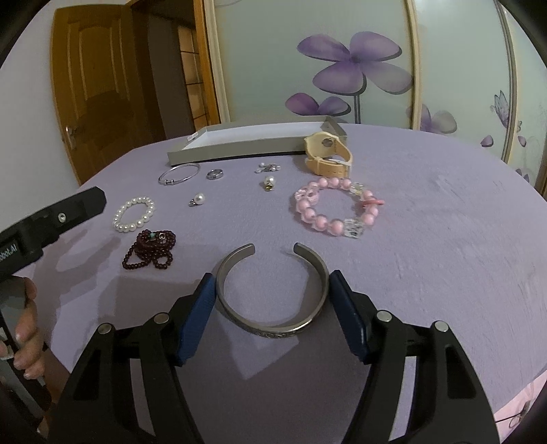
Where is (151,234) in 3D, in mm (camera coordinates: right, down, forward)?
(-115, 12, 176)

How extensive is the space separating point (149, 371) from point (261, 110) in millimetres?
894

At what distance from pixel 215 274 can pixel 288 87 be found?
80.8 cm

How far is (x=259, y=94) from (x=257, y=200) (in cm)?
72.4

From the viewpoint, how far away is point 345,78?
0.645 meters

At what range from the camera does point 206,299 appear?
100 mm

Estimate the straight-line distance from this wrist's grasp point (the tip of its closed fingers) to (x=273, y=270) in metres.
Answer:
0.012

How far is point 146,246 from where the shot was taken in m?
0.158

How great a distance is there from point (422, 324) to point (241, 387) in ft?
0.348

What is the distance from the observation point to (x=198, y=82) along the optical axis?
2.419 meters

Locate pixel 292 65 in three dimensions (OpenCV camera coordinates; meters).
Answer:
(0.076, -0.601, 0.647)

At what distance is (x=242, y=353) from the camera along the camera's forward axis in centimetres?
9.6

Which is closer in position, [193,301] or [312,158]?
[193,301]

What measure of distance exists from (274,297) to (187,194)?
0.584 feet

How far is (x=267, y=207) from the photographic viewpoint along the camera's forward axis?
0.660 ft

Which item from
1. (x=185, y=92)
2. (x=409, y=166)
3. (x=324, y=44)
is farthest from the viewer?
(x=185, y=92)

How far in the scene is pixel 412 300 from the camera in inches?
4.12

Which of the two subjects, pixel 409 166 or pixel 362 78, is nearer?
pixel 409 166

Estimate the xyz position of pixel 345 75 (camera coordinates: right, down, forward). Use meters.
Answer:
(0.280, -0.567, 0.639)

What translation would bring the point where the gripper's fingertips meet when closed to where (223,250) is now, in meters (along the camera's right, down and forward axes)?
(-0.039, -0.015, 0.031)

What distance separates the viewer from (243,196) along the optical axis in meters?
0.222

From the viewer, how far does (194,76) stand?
7.461 ft

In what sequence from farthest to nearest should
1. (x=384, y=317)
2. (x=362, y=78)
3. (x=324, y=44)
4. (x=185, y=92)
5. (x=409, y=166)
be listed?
(x=185, y=92) > (x=362, y=78) > (x=324, y=44) > (x=409, y=166) > (x=384, y=317)

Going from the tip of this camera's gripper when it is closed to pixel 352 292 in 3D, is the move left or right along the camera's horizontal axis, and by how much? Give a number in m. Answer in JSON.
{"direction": "right", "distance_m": 0.036}

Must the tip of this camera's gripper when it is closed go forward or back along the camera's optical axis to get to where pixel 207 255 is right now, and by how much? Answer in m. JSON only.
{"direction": "forward", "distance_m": 0.028}

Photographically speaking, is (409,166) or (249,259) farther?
(409,166)

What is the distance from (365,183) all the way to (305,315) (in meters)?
0.170
